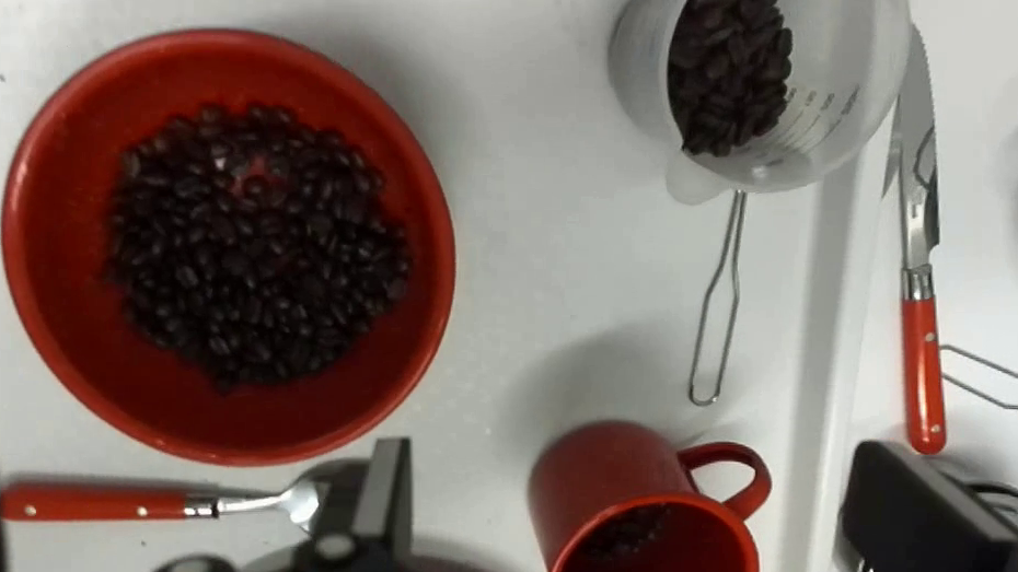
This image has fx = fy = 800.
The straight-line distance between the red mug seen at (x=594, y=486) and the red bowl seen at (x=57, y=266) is 23.7 cm.
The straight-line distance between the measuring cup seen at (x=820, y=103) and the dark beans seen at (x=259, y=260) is 25.1 cm.
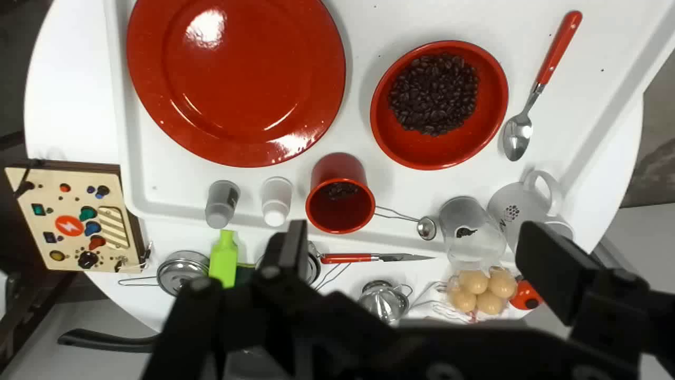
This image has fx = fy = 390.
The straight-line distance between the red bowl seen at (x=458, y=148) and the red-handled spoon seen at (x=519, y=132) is 9.5 cm.
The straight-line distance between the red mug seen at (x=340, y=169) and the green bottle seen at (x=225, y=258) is 24.1 cm.
